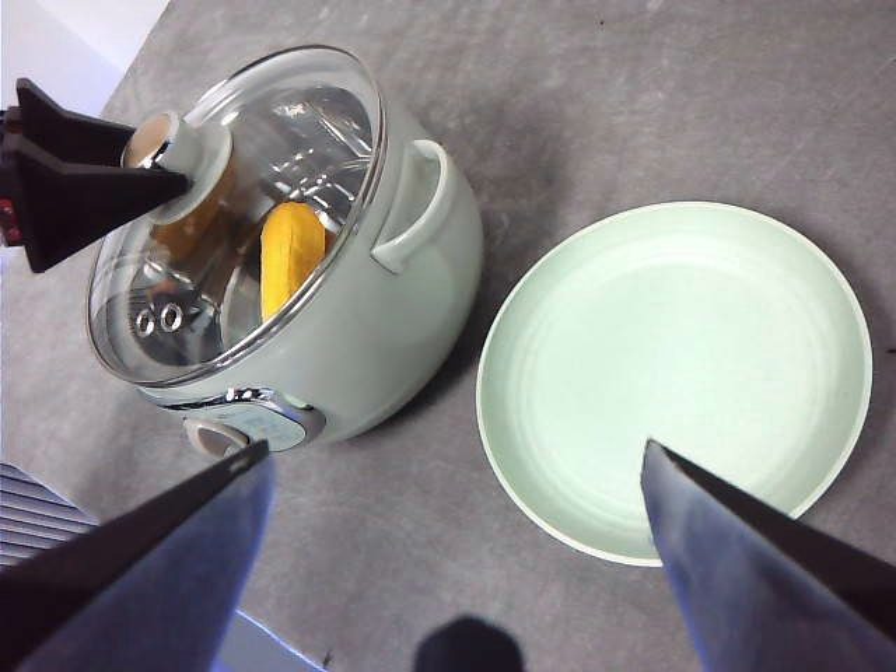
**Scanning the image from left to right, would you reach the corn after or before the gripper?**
before

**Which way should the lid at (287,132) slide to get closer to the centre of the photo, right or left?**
right

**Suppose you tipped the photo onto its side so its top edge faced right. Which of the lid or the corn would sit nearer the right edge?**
the lid

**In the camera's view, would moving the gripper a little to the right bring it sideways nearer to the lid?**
no

